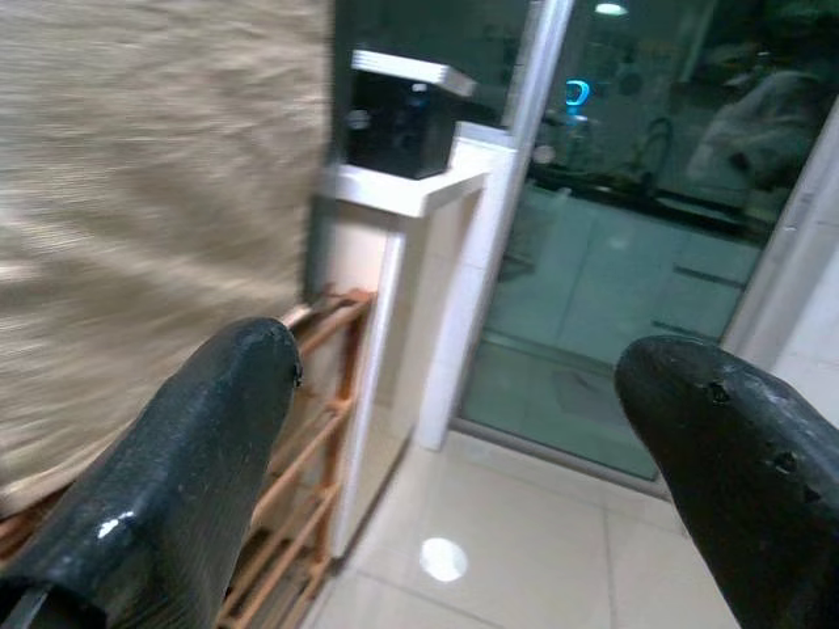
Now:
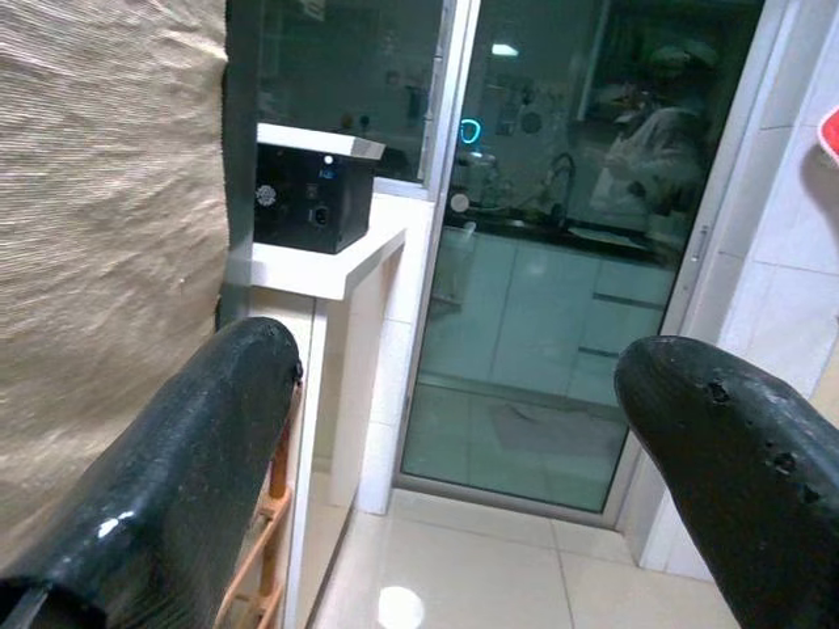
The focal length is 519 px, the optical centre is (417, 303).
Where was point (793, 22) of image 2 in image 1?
out of view
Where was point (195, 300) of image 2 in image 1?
[293, 184]
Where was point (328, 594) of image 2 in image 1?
[377, 510]
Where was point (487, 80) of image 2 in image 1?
[588, 37]
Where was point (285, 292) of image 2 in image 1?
[367, 208]
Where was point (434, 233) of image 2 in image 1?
[515, 182]
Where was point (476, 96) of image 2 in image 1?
[576, 54]
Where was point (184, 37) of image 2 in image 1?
out of view
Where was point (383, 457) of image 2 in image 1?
[443, 399]
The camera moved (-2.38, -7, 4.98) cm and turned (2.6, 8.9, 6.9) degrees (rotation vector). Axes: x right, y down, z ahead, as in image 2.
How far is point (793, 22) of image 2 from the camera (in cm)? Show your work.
Match in image 1: out of view, so can't triangulate
Estimated depth ≈ 98.0 cm
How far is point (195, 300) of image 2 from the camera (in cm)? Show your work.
Match in image 1: (293, 184)
Lens distortion: small
Without the rotation = (293, 184) rotated by (-2.6, -8.9, -6.9) degrees = (193, 224)
Parallax in y = 224 − 300 = -76 px
Pixels from centre = 224 − 303 = -79 px
Depth = (focal length × move down − pixels from centre × move ahead) / parallax = (519 × (-7) − (-79) × 4.98) / (-76) = (-3633 − (-393.42)) / (-76) = -3239.58 / (-76) = 42.6 cm
